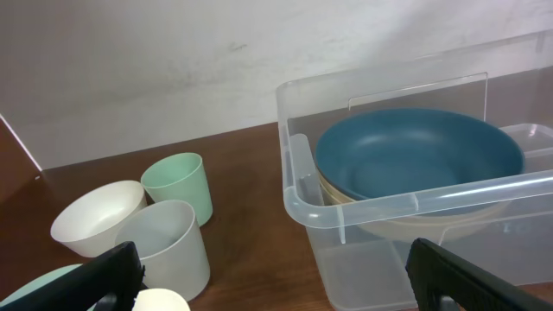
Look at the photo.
Distance from the jaw tips to the green cup at <175, 168> along the approach axis? I need it in millimeters. Answer in a sentence. Looking down the gripper's axis, the fingertips are behind the green cup at <175, 168> by 260 mm.
Check the distance from my fingertips to the white bowl at <87, 224>. I need it in millimeters. Answer in a sentence. The white bowl at <87, 224> sits 412 mm from the gripper's fingertips.
how much distance between gripper fingers and the container at <486, 81>
I need it in millimeters. Answer in a sentence. The container at <486, 81> lies roughly 434 mm from the fingertips.
What lateral offset separates the green cup at <175, 168> from the gripper's fingertips? I need it in millimeters. Answer in a sentence. The horizontal offset in the image from the tool tip to the green cup at <175, 168> is 137 mm left.
